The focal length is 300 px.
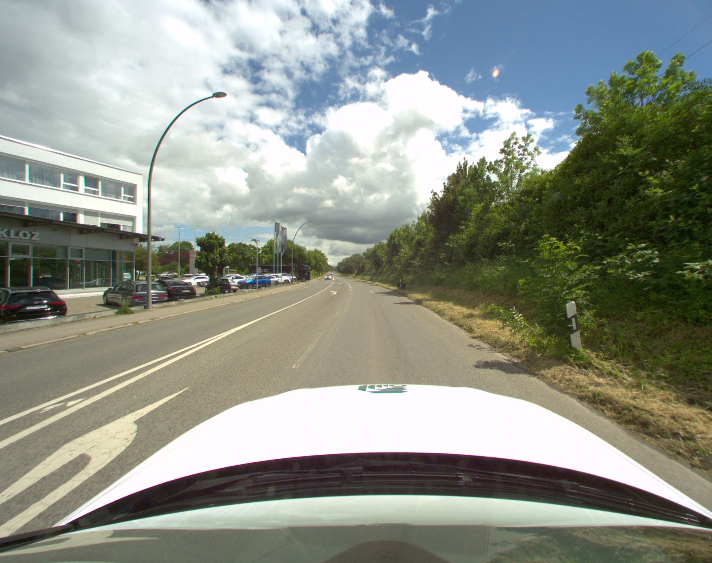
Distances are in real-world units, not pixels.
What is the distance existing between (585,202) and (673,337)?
17.8 feet

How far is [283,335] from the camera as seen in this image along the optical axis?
768cm

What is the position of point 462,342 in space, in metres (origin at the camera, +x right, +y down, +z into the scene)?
(2.30, 1.28, 6.23)

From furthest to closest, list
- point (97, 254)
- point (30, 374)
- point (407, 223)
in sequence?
1. point (407, 223)
2. point (97, 254)
3. point (30, 374)

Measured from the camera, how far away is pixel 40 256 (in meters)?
22.1

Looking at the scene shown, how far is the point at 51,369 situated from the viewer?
18.4 ft

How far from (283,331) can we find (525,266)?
763cm

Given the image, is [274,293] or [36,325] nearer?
[36,325]

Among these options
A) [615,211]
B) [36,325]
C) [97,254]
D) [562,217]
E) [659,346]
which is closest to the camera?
[659,346]

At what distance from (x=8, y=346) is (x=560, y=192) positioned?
583 inches

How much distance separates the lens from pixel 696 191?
4.95 metres

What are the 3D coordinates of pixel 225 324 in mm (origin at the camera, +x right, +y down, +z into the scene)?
(-4062, 1326, 9810)

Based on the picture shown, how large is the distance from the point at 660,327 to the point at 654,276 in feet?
2.62

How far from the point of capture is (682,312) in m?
4.08

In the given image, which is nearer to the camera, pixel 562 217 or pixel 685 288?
pixel 685 288

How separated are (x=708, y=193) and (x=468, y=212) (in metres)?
15.6

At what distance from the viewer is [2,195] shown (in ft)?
73.1

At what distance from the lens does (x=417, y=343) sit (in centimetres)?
632

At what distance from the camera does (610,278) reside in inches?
219

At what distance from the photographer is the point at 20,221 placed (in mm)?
20574

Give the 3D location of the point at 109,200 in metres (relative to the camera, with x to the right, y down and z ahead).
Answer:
(-21.25, -7.03, 27.54)

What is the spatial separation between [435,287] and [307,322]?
11.4 m

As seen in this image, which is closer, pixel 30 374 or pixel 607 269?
pixel 607 269
